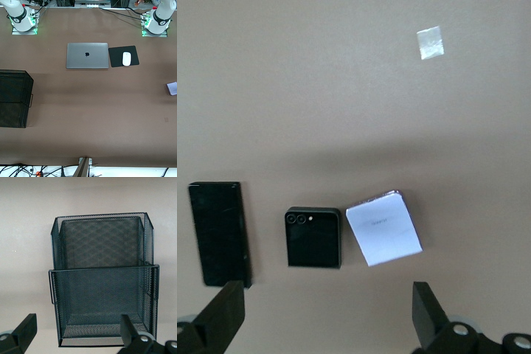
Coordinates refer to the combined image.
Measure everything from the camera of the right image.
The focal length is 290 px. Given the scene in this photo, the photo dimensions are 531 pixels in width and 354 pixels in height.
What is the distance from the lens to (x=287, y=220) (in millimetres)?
366

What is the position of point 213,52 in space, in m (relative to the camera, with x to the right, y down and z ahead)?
(-0.167, -0.148, 0.334)

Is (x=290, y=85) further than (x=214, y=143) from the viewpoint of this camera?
No

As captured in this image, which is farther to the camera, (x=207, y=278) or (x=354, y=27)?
(x=207, y=278)

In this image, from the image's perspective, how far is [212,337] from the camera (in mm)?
113

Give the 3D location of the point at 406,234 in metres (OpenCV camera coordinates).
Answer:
(0.064, 0.071, 0.353)

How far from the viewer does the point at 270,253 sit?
399 millimetres

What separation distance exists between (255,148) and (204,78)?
103 millimetres

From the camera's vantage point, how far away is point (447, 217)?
363 millimetres

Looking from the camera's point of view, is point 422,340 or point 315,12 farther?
point 315,12

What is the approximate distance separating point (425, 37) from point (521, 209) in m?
0.233

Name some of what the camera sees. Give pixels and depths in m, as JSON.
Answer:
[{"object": "long black slab", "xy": [220, 232], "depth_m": 0.384}]

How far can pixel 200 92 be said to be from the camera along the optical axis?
1.142ft

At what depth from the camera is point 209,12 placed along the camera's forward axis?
32.3 cm

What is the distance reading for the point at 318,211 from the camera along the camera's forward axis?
0.362 metres

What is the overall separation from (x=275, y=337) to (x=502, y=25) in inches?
20.00

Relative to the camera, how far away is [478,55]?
1.026 feet

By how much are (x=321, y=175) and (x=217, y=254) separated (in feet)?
0.620
